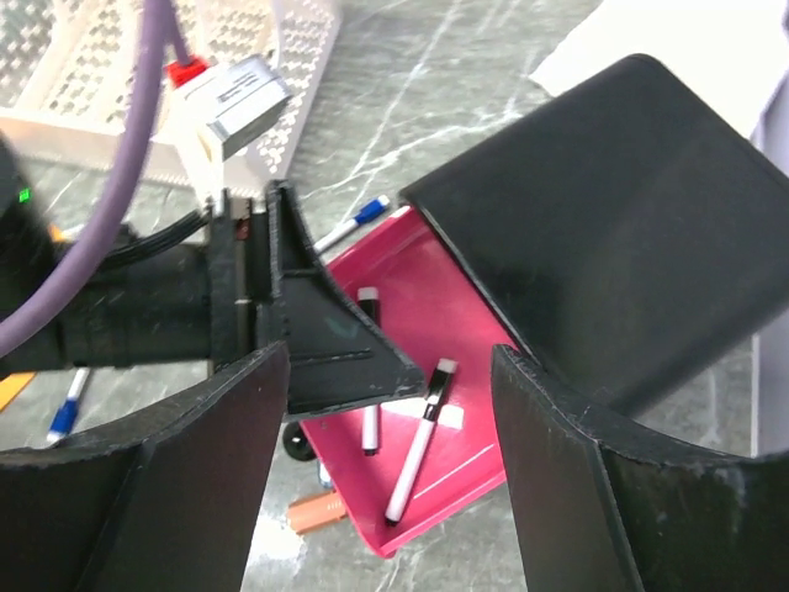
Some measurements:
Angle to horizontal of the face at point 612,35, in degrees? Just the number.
39

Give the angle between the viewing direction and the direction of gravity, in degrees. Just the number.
18

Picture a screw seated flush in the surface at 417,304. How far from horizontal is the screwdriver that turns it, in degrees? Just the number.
77

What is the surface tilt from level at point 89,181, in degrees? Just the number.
0

